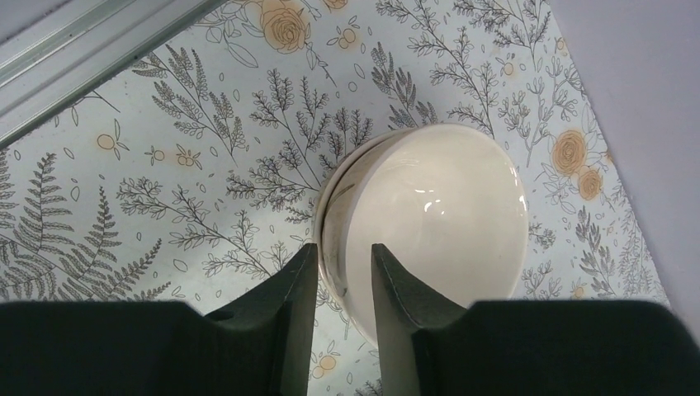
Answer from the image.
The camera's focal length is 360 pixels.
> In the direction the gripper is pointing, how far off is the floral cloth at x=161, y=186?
61 millimeters
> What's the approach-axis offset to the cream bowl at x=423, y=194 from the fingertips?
57 millimeters
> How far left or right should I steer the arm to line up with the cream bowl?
45 millimeters right
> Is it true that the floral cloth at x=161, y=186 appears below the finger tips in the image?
no
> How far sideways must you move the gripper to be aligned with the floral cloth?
112 millimeters left
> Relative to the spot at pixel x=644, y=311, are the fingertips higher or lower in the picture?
higher
